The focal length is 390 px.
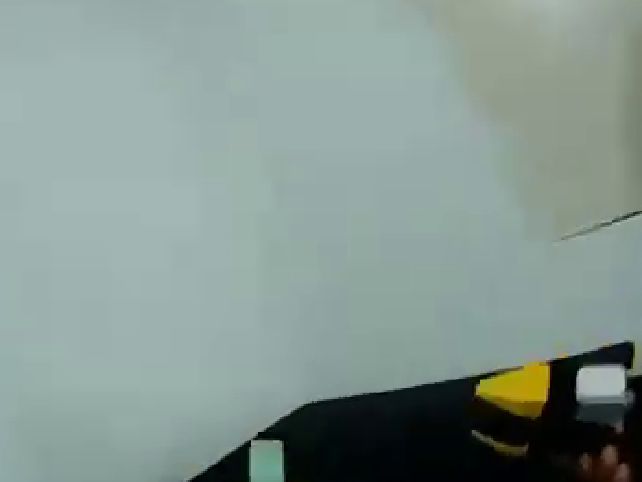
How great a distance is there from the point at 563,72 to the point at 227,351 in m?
0.708

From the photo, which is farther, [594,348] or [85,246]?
[85,246]

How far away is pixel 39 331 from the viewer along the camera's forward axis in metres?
0.452

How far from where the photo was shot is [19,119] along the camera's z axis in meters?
0.520

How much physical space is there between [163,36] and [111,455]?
0.904 m

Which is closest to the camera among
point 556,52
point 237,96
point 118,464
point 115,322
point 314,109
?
point 556,52

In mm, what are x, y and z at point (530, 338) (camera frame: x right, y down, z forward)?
(299, 123, 481)

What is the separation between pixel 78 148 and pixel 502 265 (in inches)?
28.11

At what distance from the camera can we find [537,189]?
1.476 feet

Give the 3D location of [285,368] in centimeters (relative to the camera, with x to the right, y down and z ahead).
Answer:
(-7.2, 26.1, 77.1)

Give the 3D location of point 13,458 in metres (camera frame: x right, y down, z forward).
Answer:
(-0.420, 0.284, 0.348)

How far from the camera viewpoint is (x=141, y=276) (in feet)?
2.009

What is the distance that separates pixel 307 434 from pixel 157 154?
0.594m

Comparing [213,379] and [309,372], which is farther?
[309,372]

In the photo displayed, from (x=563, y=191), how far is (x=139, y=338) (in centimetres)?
66.3

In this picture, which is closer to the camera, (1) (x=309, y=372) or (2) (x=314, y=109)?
(2) (x=314, y=109)

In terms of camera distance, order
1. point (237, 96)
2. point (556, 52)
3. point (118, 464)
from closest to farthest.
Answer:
point (556, 52) < point (118, 464) < point (237, 96)

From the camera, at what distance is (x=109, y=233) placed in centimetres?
59.4

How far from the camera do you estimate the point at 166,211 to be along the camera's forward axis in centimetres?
69.3

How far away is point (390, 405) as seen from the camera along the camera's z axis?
1.857 ft

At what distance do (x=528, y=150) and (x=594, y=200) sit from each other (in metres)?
0.107

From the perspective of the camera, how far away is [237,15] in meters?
0.673

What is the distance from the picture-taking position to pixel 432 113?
516 mm
